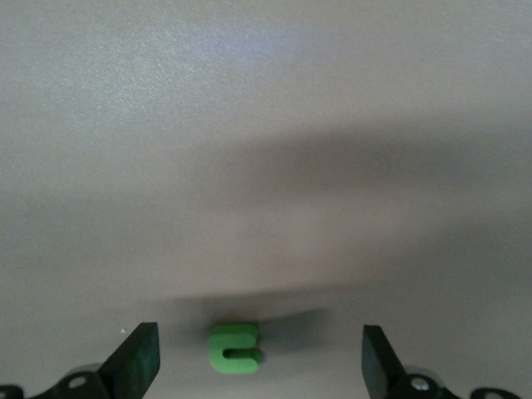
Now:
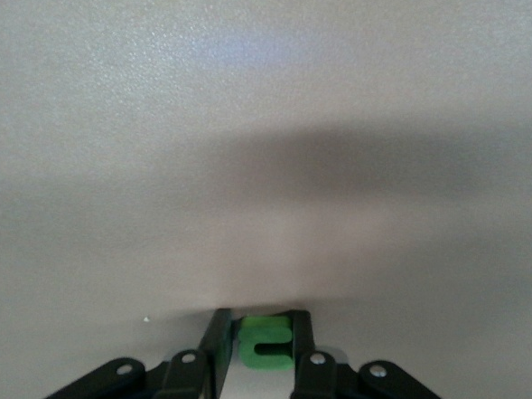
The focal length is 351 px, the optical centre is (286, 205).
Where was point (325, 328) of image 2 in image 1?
[282, 334]
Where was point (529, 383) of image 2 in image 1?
[469, 377]
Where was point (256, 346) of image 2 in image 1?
[224, 350]
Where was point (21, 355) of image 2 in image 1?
[14, 366]
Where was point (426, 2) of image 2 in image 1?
[348, 49]
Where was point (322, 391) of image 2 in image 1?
on the gripper
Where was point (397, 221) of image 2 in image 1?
[338, 237]
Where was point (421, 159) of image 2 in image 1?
[355, 183]
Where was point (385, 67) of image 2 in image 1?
[317, 105]
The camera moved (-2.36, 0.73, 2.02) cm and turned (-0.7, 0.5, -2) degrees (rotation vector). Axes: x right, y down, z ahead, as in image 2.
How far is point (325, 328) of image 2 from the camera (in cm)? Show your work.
In image 1: (282, 334)
Lens distortion: small
Without the rotation = (282, 334) rotated by (0.7, -0.5, 2) degrees = (275, 329)
Shift in x = 275 - 325 = -50 px
Pixels from centre = 275 - 286 = -11 px
Depth = (focal length * move right - pixels from centre * move ahead) / shift = (351 * (-2.36) - (-11) * 2.02) / (-50) = (-828.36 - (-22.22)) / (-50) = -806.14 / (-50) = 16.1 cm
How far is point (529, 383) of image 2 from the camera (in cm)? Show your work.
In image 1: (469, 377)
Lens distortion: small
Without the rotation = (469, 377) rotated by (0.7, -0.5, 2) degrees = (458, 377)
Shift in x = 458 - 529 = -71 px
Pixels from centre = 458 - 286 = 172 px
Depth = (focal length * move right - pixels from centre * move ahead) / shift = (351 * (-2.36) - 172 * 2.02) / (-71) = (-828.36 - 347.44) / (-71) = -1175.8 / (-71) = 16.6 cm
